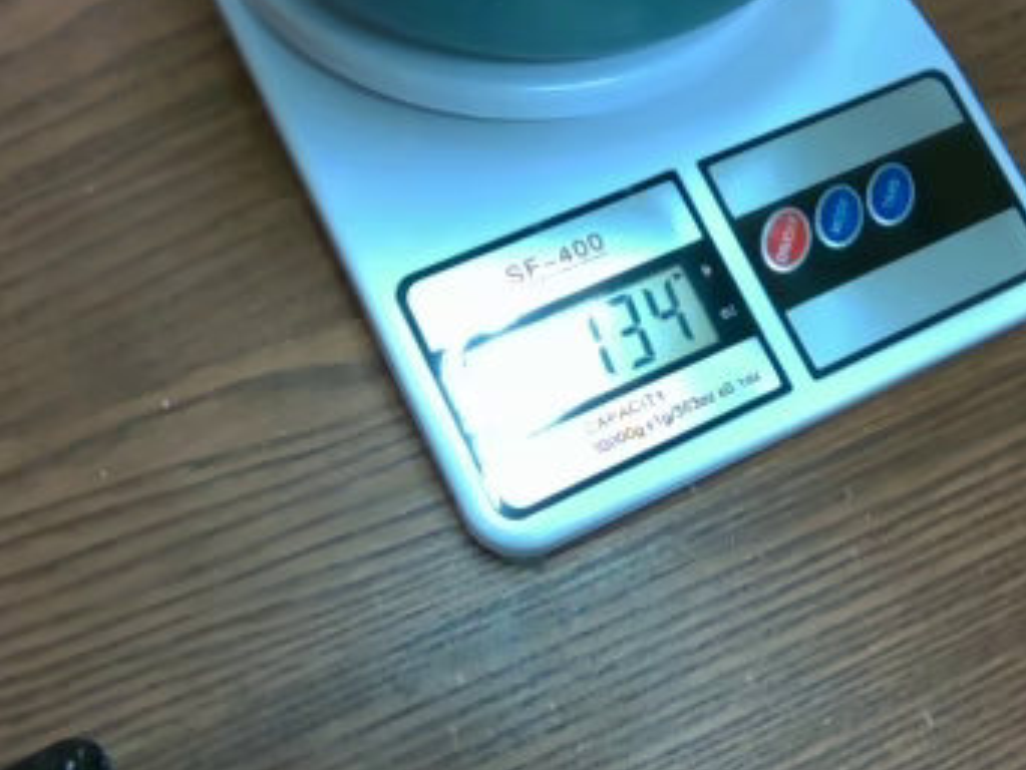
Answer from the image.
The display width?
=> roughly 2.0 cm
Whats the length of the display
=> roughly 5.5 cm
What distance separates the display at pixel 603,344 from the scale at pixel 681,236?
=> roughly 3.1 cm
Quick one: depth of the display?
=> roughly 20.6 cm
